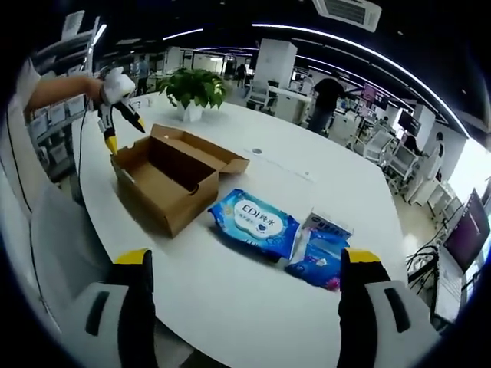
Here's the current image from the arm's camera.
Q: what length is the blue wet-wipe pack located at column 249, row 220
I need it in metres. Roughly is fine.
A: Approx. 0.17m
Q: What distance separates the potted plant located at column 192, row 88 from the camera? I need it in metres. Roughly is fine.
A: Approx. 0.65m
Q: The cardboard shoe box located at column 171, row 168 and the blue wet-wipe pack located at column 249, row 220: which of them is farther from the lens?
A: The cardboard shoe box
